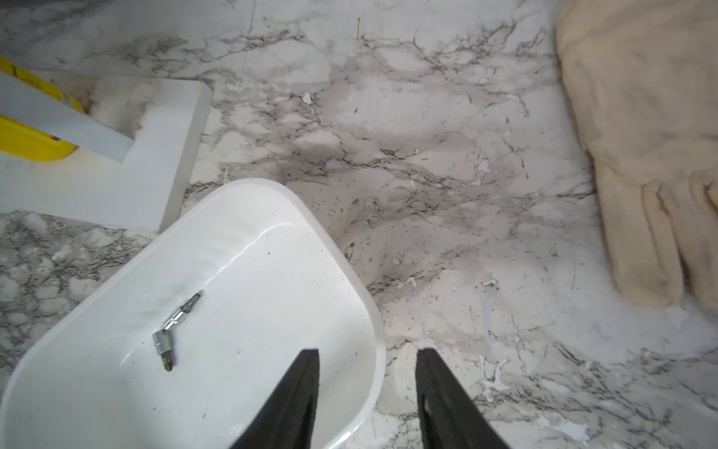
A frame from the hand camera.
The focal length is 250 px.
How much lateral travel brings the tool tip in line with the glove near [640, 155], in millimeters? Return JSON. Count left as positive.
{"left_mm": -212}

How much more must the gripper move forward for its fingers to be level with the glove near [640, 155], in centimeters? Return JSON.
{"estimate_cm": 13.1}

